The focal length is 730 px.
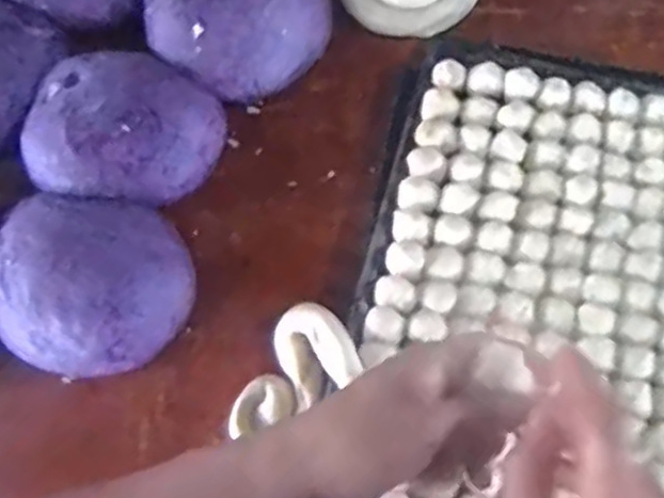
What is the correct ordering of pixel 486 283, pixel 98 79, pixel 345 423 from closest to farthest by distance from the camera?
pixel 345 423
pixel 486 283
pixel 98 79

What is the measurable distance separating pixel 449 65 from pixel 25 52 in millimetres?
367

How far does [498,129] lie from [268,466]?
32.5 cm

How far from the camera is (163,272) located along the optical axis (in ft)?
1.831

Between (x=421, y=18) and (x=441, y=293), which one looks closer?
(x=441, y=293)

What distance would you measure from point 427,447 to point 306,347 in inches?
7.73

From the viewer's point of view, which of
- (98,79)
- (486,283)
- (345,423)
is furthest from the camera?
(98,79)

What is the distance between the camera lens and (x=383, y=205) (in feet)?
1.870

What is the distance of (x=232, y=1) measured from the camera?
0.602 meters

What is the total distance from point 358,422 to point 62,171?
13.85 inches

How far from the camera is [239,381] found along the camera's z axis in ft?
1.899

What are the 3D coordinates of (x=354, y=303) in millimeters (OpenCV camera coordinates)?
(17, 40, 547)

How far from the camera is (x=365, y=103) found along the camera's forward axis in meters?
0.628

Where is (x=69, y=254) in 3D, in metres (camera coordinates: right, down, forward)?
(-0.193, 0.003, 0.548)

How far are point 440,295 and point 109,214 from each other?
259 millimetres

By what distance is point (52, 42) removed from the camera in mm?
650

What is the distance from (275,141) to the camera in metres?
0.629

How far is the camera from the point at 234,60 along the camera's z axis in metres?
0.603

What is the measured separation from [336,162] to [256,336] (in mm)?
158

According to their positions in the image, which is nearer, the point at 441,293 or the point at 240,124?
the point at 441,293

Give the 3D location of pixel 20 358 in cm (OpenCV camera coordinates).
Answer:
(-23.8, 8.3, 57.3)

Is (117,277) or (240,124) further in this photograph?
(240,124)

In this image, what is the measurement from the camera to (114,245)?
554 millimetres
